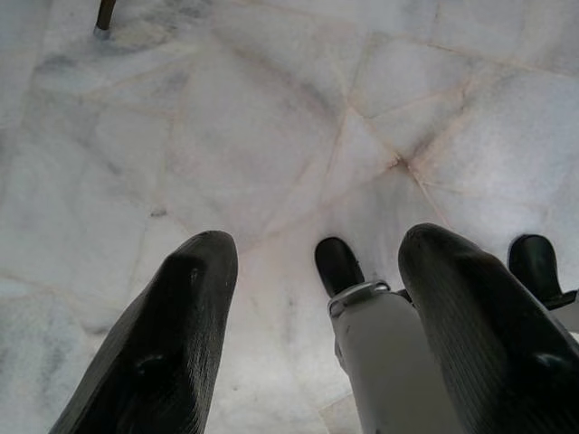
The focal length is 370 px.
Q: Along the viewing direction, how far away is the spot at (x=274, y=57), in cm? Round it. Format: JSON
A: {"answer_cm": 69}
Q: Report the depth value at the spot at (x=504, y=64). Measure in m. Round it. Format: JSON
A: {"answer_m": 0.65}
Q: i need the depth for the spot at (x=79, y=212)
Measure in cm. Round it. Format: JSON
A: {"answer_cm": 74}
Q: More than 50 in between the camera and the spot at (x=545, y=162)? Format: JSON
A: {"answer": false}
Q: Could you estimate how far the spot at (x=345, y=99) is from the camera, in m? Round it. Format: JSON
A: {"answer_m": 0.67}
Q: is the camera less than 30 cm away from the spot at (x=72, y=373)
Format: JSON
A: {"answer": false}
